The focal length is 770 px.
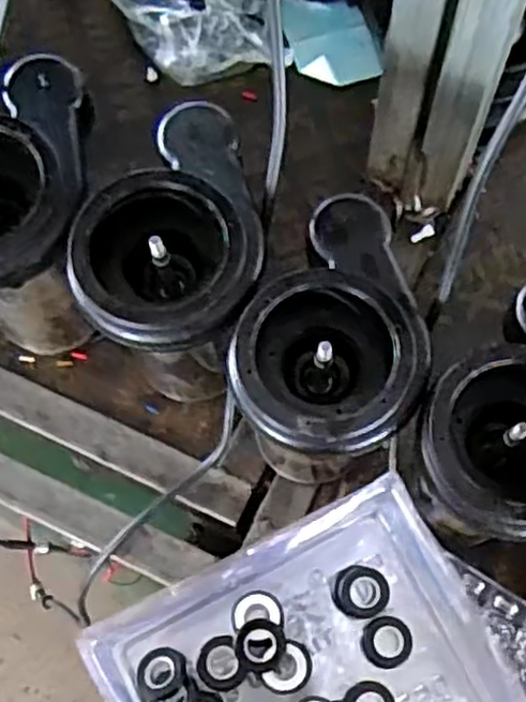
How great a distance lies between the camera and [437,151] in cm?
63.7

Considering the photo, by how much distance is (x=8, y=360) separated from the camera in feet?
2.210

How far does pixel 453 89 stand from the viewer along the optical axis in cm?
58.1

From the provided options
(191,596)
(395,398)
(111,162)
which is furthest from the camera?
(111,162)

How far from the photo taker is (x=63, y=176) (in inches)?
20.75

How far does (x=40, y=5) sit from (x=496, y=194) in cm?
47.9

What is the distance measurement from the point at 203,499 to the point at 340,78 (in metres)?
0.418

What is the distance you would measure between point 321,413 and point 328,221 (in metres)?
0.124

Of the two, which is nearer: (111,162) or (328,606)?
(328,606)

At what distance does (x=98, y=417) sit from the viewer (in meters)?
0.654

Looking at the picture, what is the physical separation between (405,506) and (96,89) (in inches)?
22.29

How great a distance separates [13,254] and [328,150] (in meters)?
0.335

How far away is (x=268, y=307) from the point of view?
480 millimetres

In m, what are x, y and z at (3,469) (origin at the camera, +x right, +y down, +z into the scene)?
(-0.210, 0.098, 0.633)

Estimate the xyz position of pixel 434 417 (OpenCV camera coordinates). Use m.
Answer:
(0.102, 0.040, 0.454)

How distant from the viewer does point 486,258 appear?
0.693 meters

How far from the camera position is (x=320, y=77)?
75.9cm

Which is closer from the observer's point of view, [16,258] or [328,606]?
[328,606]

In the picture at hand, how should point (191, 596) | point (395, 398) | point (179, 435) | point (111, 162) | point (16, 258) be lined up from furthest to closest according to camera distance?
point (111, 162) → point (179, 435) → point (16, 258) → point (395, 398) → point (191, 596)

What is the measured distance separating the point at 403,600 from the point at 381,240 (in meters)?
0.228

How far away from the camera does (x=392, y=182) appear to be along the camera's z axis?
700mm

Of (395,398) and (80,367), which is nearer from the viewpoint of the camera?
(395,398)

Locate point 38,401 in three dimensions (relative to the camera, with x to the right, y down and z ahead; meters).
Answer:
(-0.190, 0.044, 0.666)
